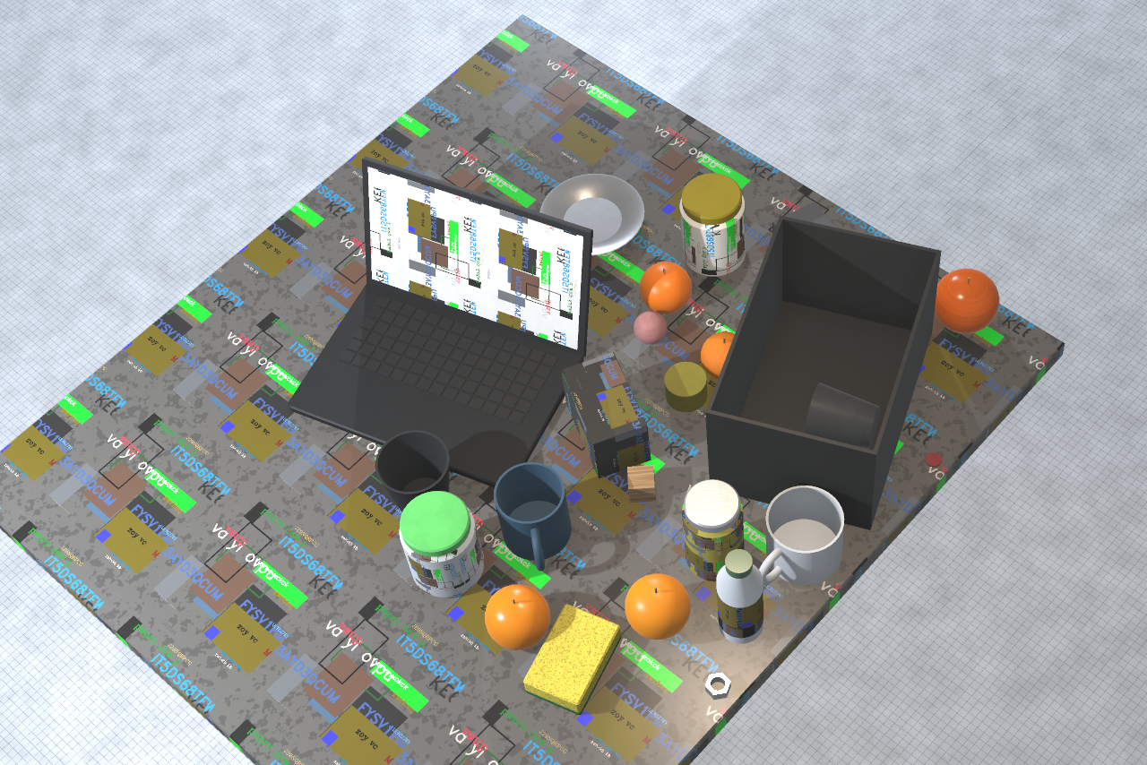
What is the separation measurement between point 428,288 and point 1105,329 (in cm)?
124.8

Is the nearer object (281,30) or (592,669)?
(592,669)

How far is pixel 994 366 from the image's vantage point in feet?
7.735

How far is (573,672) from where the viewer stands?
2142 mm

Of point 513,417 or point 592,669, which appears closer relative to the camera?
point 592,669

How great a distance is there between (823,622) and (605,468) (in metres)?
0.699

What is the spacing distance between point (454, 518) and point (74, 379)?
1.300 metres

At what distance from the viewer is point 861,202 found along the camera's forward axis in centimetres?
330.6

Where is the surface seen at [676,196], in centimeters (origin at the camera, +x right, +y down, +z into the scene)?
(13.9, -25.2, 255.8)

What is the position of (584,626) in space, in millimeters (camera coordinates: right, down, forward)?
(13, 281, 2173)

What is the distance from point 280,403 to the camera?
2.425 metres

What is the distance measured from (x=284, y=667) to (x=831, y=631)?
96.8 cm

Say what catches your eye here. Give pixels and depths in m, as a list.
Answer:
- ball [650, 327]: 2.391 m
- cup [412, 466]: 2.319 m

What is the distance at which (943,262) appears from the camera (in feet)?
10.556

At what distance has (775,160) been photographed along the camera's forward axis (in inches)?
132.96

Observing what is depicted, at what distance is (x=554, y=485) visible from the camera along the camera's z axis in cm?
225.3

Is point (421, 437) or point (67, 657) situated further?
point (67, 657)

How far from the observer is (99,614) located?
227.5cm
